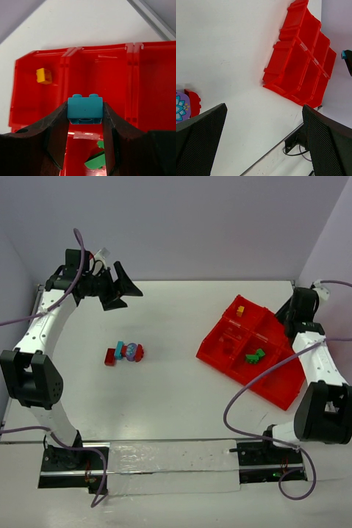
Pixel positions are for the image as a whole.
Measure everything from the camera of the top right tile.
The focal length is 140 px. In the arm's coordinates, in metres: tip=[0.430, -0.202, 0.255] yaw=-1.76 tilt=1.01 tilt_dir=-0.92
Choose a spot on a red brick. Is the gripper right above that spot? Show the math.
Red brick: pixel (193, 104)
Spot straight below the gripper: (186, 81)
Gap right in the image ≈ 0.001 m
Gap up in the image ≈ -0.047 m
Image right, in the arm's axes = (cos(yaw), sin(yaw)) = (cos(-1.76), sin(-1.76)) = (-0.188, -0.982)
Image up, in the arm's axes = (-sin(yaw), cos(yaw)) = (0.982, -0.188)
Move = gap right × image right + gap up × image up = 0.001 × (-0.188, -0.982) + (-0.047) × (0.982, -0.188) = (-0.046, 0.008) m
New position = tip + move = (0.430, -0.202) + (-0.046, 0.008) = (0.384, -0.194) m
Length of the move = √((-0.046)² + 0.008²) = 0.047 m
Lined up (within 0.02 m)? 0.047 ≥ 0.02, so no
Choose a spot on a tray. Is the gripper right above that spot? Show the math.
Tray: pixel (299, 47)
Spot straight below the gripper: (186, 81)
Gap right in the image ≈ 0.335 m
Gap up in the image ≈ 0.090 m
Image right, in the arm's axes = (cos(yaw), sin(yaw)) = (cos(-1.76), sin(-1.76)) = (-0.188, -0.982)
Image up, in the arm's axes = (-sin(yaw), cos(yaw)) = (0.982, -0.188)
Move = gap right × image right + gap up × image up = 0.335 × (-0.188, -0.982) + 0.090 × (0.982, -0.188) = (0.025, -0.346) m
New position = tip + move = (0.430, -0.202) + (0.025, -0.346) = (0.455, -0.548) m
Length of the move = √(0.025² + (-0.346)²) = 0.347 m
Lined up (within 0.02 m)? 0.347 ≥ 0.02, so no
